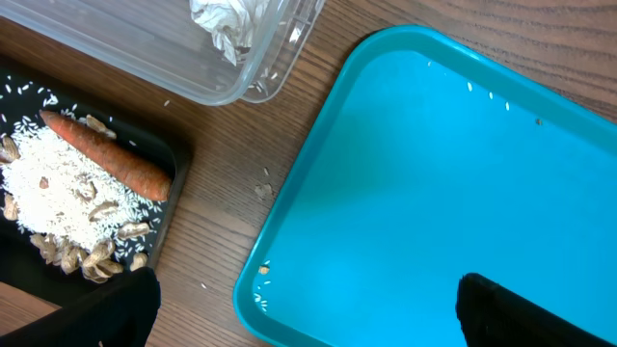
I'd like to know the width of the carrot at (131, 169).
I'd say 0.021m.
